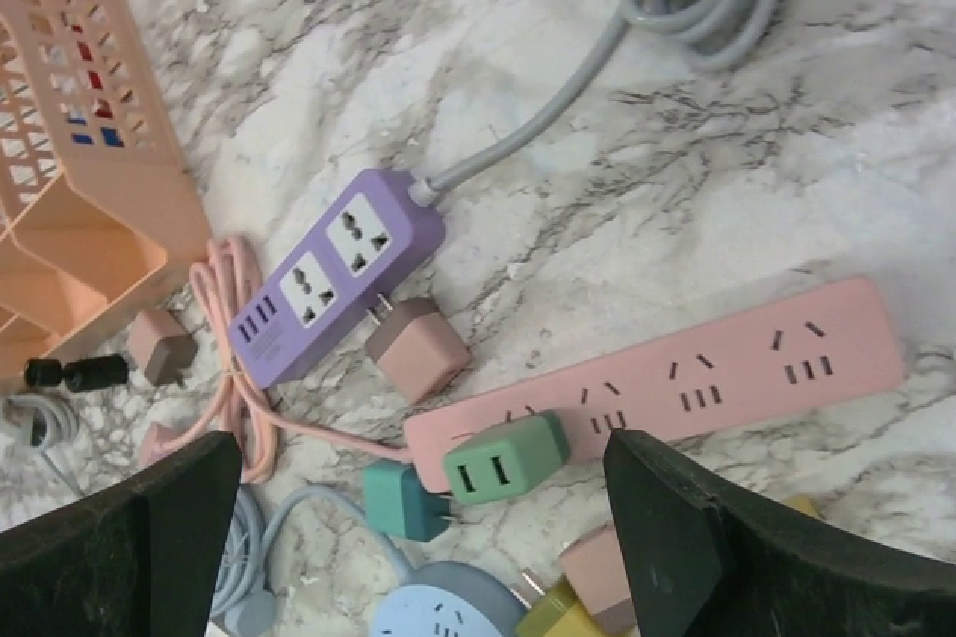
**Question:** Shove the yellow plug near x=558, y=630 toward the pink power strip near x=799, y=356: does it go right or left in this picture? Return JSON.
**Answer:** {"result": "right"}

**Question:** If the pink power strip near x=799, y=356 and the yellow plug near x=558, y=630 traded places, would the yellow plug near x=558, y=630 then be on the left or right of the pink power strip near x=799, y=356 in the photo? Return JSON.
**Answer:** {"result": "right"}

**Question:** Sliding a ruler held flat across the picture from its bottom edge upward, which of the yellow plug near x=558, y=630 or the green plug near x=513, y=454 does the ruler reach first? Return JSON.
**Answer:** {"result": "the yellow plug"}

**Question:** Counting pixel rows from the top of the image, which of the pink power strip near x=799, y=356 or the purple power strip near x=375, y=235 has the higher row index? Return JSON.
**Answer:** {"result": "the pink power strip"}

